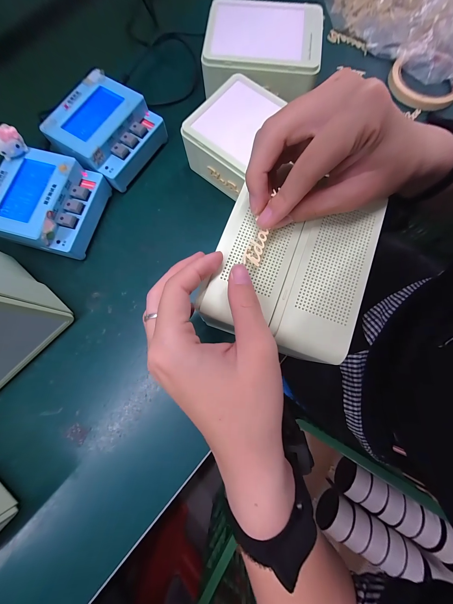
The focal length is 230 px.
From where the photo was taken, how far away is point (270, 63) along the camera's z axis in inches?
10.35

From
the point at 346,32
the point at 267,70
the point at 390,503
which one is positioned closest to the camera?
the point at 267,70

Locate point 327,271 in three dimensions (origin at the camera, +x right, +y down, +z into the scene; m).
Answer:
(0.071, -0.022, 0.161)

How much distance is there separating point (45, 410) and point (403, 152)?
370 mm

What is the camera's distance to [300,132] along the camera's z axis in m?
0.128

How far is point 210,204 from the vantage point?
0.975ft

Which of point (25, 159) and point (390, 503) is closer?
point (25, 159)

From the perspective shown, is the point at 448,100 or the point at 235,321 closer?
the point at 235,321

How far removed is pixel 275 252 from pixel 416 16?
42.6cm

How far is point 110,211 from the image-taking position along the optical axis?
0.290 meters

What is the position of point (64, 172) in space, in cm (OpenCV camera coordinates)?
(-17.3, -13.9, 24.6)

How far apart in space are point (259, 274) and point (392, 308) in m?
0.298

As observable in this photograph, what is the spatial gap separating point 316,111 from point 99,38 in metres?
0.639

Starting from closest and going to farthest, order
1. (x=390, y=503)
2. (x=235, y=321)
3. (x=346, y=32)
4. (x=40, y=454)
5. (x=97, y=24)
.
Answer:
1. (x=235, y=321)
2. (x=40, y=454)
3. (x=346, y=32)
4. (x=97, y=24)
5. (x=390, y=503)

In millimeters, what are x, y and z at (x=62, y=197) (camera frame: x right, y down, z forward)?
(-177, -113, 247)

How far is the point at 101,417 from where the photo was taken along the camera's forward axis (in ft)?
0.794

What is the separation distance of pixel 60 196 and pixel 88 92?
0.452 ft

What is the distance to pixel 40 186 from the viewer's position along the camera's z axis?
9.72 inches

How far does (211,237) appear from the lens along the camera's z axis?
289mm

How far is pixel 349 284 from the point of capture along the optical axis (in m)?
0.160

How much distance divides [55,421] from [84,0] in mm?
668

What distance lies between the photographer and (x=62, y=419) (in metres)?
0.239

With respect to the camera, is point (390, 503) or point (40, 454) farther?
point (390, 503)
